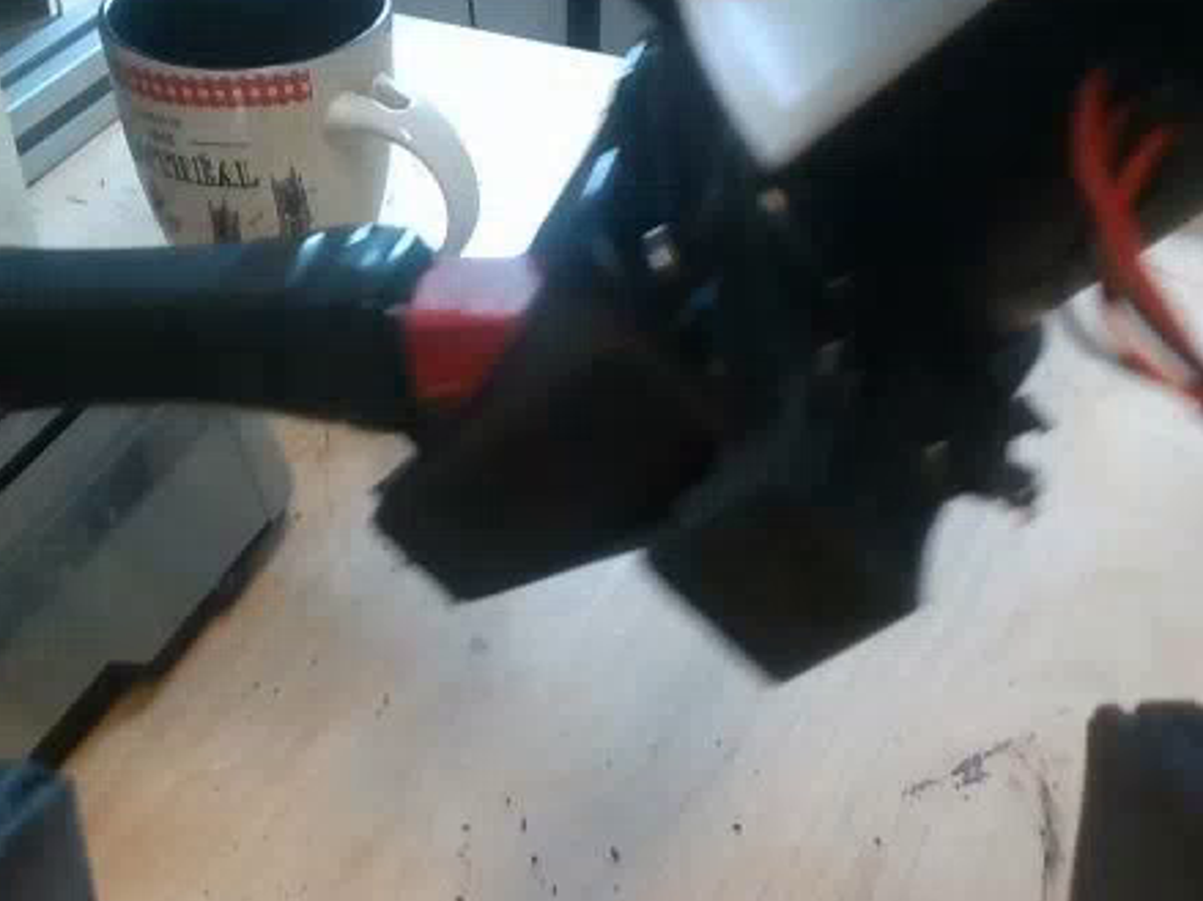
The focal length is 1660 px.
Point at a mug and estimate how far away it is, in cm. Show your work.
Pixel: (250, 78)
Opposite edges: (116, 89), (425, 102)
Span in pixels = √((425 − 116)² + (102 − 89)²) = 309 px
Real span ≈ 8.5 cm
Depth = focal length × real span ÷ span in pixels = 1660 × 8.5 ÷ 309 = 45.7 cm
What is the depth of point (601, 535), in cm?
23.6
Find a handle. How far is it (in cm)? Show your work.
Pixel: (390, 113)
Opposite edges: (362, 93), (475, 220)
Span in pixels = √((475 − 362)² + (220 − 93)²) = 170 px
Real span ≈ 4.7 cm
Depth = focal length × real span ÷ span in pixels = 1660 × 4.7 ÷ 170 = 45.9 cm
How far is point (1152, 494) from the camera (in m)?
0.460
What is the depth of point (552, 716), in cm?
39.9
